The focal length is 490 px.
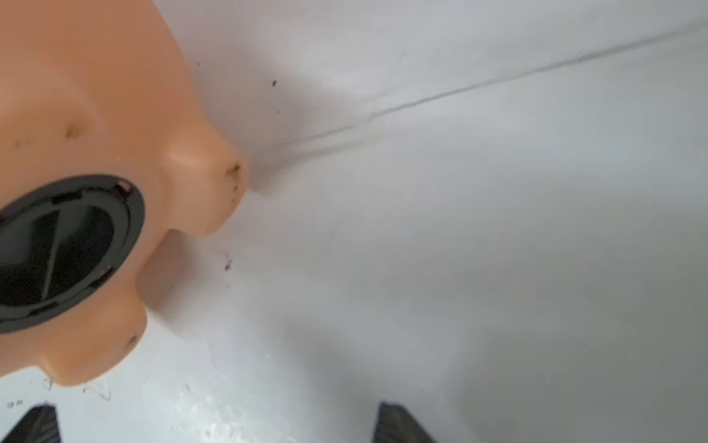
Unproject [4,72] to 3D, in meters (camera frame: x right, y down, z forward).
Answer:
(-0.051, -0.020, 0.061)

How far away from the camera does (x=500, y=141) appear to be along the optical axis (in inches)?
4.79

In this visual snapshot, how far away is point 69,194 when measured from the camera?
0.250ft

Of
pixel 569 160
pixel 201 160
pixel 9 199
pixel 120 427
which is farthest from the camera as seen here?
pixel 120 427

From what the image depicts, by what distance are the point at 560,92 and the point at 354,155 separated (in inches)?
1.77

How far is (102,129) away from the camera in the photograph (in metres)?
0.074

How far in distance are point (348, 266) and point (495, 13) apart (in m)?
0.065

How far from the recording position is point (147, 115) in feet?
0.282

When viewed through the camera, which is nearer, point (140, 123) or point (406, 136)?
point (140, 123)

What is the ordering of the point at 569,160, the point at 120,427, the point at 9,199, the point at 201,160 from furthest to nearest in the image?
the point at 120,427
the point at 569,160
the point at 201,160
the point at 9,199

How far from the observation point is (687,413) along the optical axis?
11.4cm

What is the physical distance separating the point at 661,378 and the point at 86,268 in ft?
0.361

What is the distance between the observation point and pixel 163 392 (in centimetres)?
14.4

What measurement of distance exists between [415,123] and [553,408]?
2.41 inches

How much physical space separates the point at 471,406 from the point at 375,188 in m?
0.048

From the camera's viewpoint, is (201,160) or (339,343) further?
(339,343)

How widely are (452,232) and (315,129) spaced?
41mm

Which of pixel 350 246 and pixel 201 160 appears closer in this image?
pixel 201 160

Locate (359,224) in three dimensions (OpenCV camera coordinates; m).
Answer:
(0.000, 0.000, 0.129)

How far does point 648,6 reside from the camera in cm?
11.6

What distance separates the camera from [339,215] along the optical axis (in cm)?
13.1

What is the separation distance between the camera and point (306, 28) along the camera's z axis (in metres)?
0.134

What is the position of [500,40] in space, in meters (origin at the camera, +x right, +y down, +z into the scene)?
(0.032, -0.039, 0.122)
